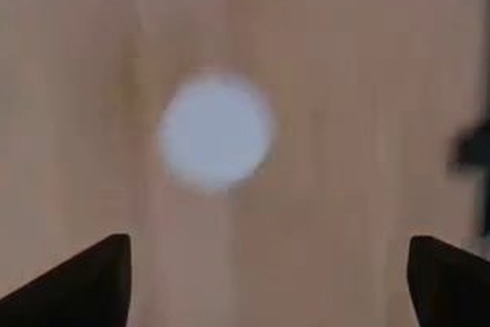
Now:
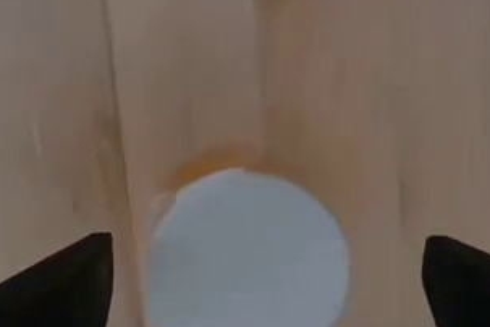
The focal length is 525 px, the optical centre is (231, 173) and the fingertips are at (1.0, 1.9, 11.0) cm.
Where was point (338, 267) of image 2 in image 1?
[264, 131]
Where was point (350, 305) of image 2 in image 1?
[274, 157]
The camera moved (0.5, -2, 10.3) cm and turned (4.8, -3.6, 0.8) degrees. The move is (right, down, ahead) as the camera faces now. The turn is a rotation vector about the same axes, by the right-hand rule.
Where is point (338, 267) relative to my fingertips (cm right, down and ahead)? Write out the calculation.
Same point in image 1: (264, 131)
Lens distortion: small
Corrected for the turn = (264, 131) rotated by (-4.8, 3.6, -0.8) degrees = (297, 174)
Parallax in y = 174 - 267 = -93 px
Pixels from centre = 174 - 173 = 1 px
Depth = (focal length * move down - pixels from centre * move ahead) / parallax = (525 * (-2) - 1 * 10.3) / (-93) = (-1050 - 10.3) / (-93) = -1060.3 / (-93) = 11.4 cm
Right of the camera = (x - centre x) * depth / focal length = (338 - 231) * 11.4 / 525 = 2.3 cm
Down from the camera = (y - centre y) * depth / focal length = (267 - 173) * 11.4 / 525 = 2.0 cm
From the fingertips = (right, down, depth) - fingertips = (2.3, 2.0, 11.4) - (1.0, 1.9, 11.0) = (1.3, 0.1, 0.4) cm
If I closed now, would that point be between the fingertips? yes
